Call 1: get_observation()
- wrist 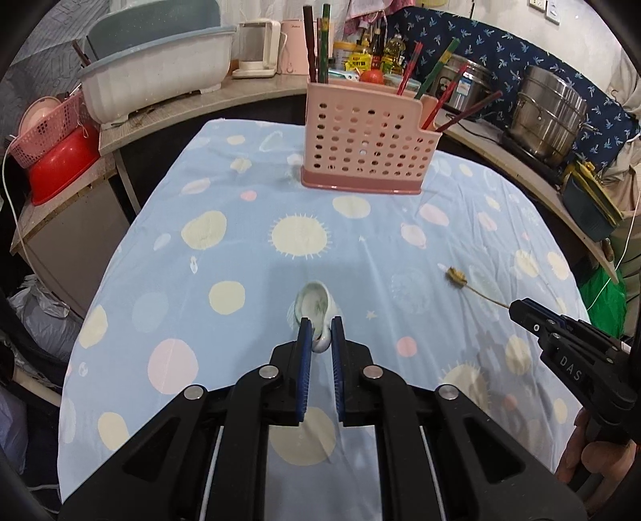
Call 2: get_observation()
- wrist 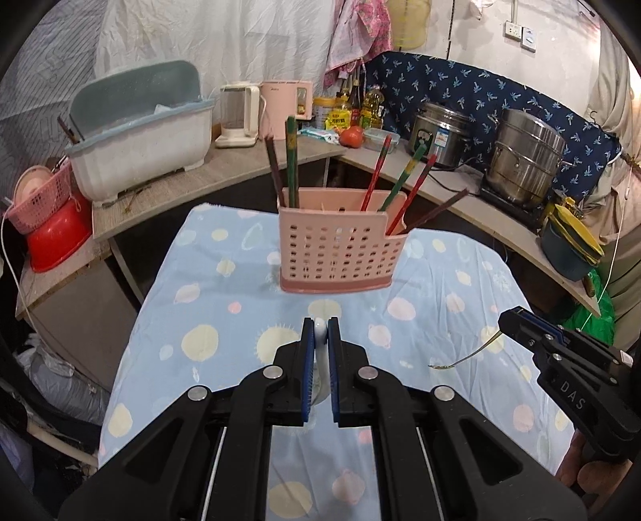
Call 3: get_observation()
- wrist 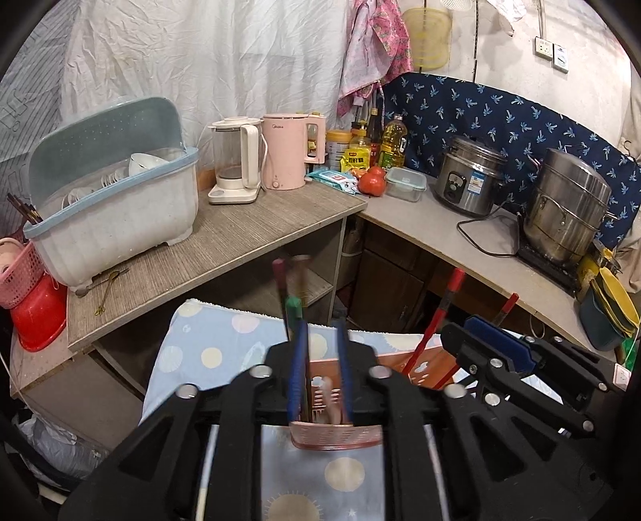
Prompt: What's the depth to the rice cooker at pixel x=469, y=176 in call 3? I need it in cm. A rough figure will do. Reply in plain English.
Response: The rice cooker at pixel x=469, y=176 in call 3 sits about 68 centimetres away.

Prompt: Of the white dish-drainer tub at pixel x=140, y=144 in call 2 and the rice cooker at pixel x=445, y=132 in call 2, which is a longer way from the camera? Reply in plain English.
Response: The rice cooker is further away.

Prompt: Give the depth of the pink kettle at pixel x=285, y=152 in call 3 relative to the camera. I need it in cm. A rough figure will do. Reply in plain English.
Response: I'd estimate 66 centimetres.

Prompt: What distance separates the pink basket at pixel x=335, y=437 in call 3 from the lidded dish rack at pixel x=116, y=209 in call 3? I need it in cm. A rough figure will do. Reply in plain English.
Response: That's roughly 47 centimetres.

